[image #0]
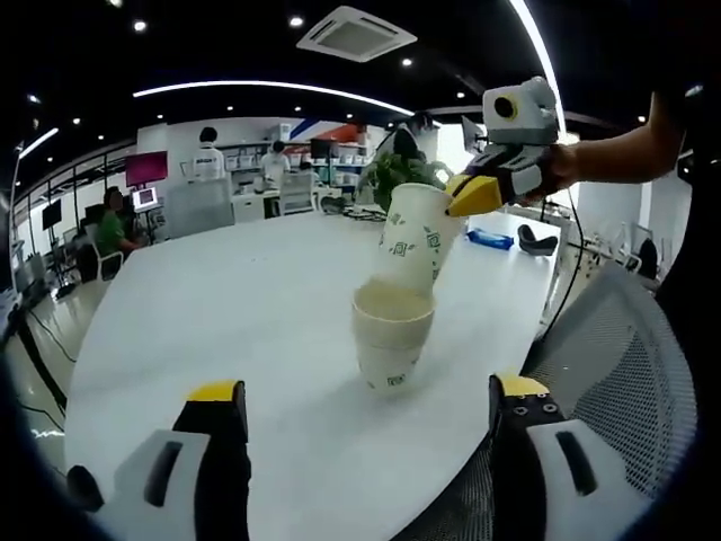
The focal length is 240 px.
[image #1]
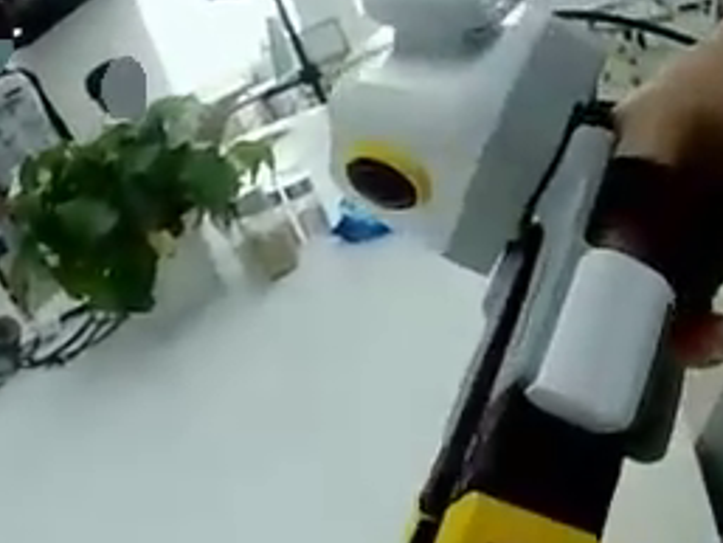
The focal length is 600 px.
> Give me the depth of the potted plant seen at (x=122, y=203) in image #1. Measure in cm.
The depth is 68.4 cm.
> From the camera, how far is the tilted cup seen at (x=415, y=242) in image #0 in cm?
About 17.7 cm from the camera.
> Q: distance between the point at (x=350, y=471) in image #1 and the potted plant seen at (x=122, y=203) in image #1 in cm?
~44.7 cm
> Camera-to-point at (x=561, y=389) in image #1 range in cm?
Roughly 11.2 cm.
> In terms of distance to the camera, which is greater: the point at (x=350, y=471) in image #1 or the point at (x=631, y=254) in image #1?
The point at (x=350, y=471) in image #1 lies farther out.
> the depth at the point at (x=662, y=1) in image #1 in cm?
I'd estimate 331.6 cm.
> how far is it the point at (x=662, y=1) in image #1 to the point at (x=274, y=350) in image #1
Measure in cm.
It's about 388.9 cm.
